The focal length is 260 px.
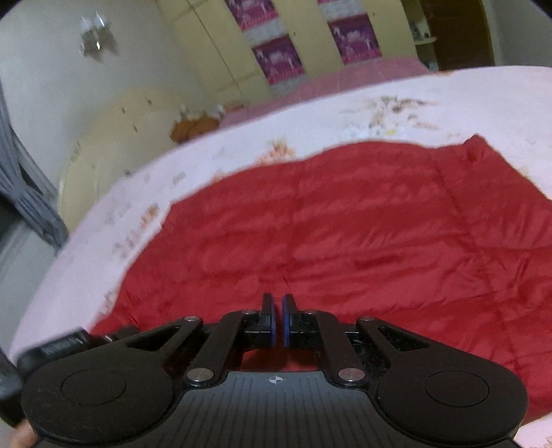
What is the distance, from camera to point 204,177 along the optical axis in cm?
49.1

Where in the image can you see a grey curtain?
(12,166)

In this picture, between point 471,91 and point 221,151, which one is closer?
point 471,91

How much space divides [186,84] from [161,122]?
1.869 feet

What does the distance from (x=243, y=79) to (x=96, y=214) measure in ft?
6.38

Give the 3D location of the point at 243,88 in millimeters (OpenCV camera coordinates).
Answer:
(-319, -1424, 2109)

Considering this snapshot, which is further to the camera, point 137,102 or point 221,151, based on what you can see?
point 137,102

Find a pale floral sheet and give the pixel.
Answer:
(483, 97)

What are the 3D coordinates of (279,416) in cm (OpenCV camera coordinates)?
(0.1, 3.9, 4.8)

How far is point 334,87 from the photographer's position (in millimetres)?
1340

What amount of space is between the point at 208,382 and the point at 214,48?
255.1 centimetres

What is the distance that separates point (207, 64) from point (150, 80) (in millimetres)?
702

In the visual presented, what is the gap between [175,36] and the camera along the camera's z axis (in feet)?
5.49

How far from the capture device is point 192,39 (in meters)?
1.74

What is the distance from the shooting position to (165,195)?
519 millimetres

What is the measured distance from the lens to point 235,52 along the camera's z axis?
1.84 meters

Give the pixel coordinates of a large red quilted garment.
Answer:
[345,234]

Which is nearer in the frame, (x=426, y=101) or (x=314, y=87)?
(x=426, y=101)

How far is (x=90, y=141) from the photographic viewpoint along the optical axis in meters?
1.06

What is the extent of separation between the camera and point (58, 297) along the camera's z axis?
0.45m
